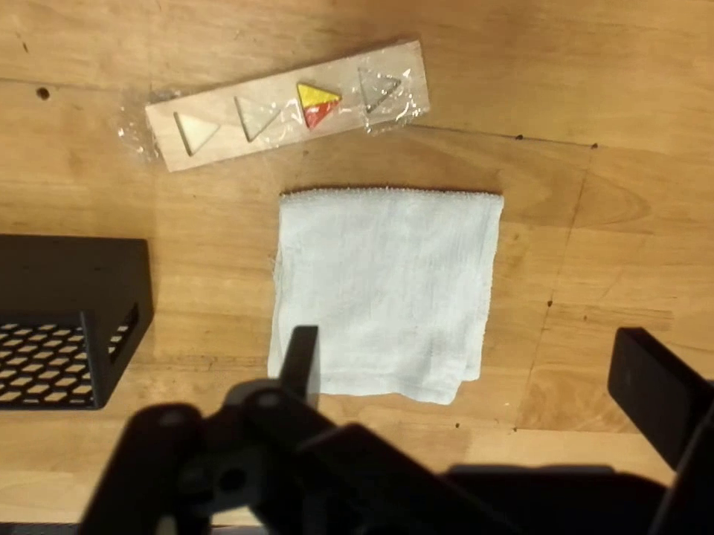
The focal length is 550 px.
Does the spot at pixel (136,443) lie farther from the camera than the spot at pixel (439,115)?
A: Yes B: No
B

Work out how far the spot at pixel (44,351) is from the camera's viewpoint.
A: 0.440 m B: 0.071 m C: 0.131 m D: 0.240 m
A

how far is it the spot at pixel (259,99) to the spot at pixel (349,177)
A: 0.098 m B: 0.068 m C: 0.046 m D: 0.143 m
A

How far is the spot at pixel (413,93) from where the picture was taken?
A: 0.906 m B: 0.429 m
B

